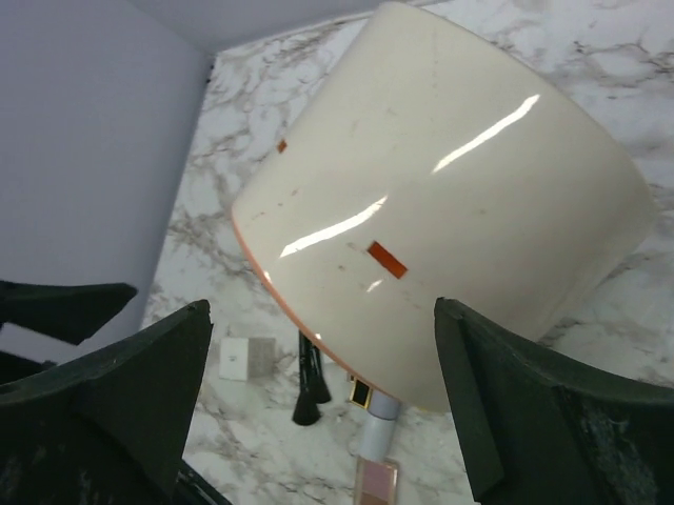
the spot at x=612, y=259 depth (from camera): 220 millimetres
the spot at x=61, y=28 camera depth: 660 millimetres
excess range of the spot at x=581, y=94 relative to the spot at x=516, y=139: 211 millimetres
